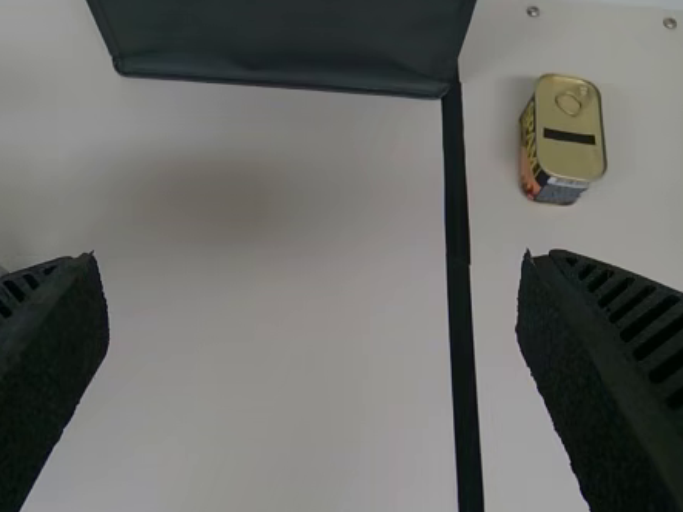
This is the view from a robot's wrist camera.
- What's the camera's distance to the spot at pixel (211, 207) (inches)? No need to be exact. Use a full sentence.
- From the viewpoint of this photo, the spot at pixel (211, 207) is 19 inches away.
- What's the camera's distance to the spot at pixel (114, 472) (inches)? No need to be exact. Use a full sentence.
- From the viewpoint of this photo, the spot at pixel (114, 472) is 16 inches away.
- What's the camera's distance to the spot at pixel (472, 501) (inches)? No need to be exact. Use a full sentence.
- From the viewpoint of this photo, the spot at pixel (472, 501) is 16 inches away.
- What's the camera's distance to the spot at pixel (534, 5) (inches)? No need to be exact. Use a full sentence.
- From the viewpoint of this photo, the spot at pixel (534, 5) is 23 inches away.
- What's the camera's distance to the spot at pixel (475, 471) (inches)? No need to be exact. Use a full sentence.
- From the viewpoint of this photo, the spot at pixel (475, 471) is 16 inches away.
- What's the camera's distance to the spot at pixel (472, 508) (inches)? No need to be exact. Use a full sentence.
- From the viewpoint of this photo, the spot at pixel (472, 508) is 16 inches away.
